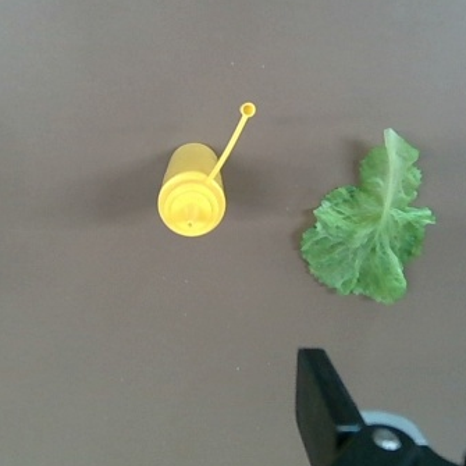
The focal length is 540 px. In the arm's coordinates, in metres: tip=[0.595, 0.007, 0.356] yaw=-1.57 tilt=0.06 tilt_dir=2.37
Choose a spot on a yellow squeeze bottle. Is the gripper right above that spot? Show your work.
Yellow squeeze bottle: at (192, 192)
Spot straight below the gripper: (172, 202)
Error right in the image ≈ 0.014 m
Error up in the image ≈ 0.007 m
Image right, in the arm's axes = (cos(yaw), sin(yaw)) = (cos(-1.57), sin(-1.57)) = (0.001, -1.000)
Image up, in the arm's axes = (-sin(yaw), cos(yaw)) = (1.000, 0.001)
Move = error right * image right + error up * image up = 0.014 * (0.001, -1.000) + 0.007 * (1.000, 0.001) = (0.007, -0.014) m
Goal = tip + move = (0.595, 0.007) + (0.007, -0.014) = (0.602, -0.007) m
Length of the move = sqrt(0.007^2 + (-0.014)^2) = 0.016 m
Lined up (within 0.02 m)? 0.016 < 0.02, so yes
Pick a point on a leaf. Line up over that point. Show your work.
Leaf: at (367, 230)
Spot straight below the gripper: (172, 202)
Error right in the image ≈ 0.177 m
Error up in the image ≈ -0.058 m
Image right, in the arm's axes = (cos(yaw), sin(yaw)) = (cos(-1.57), sin(-1.57)) = (0.001, -1.000)
Image up, in the arm's axes = (-sin(yaw), cos(yaw)) = (1.000, 0.001)
Move = error right * image right + error up * image up = 0.177 * (0.001, -1.000) + (-0.058) * (1.000, 0.001) = (-0.058, -0.177) m
Goal = tip + move = (0.595, 0.007) + (-0.058, -0.177) = (0.537, -0.170) m
Length of the move = sqrt((-0.058)^2 + (-0.177)^2) = 0.186 m
Lined up already (within 0.02 m)? 0.186 >= 0.02, so no
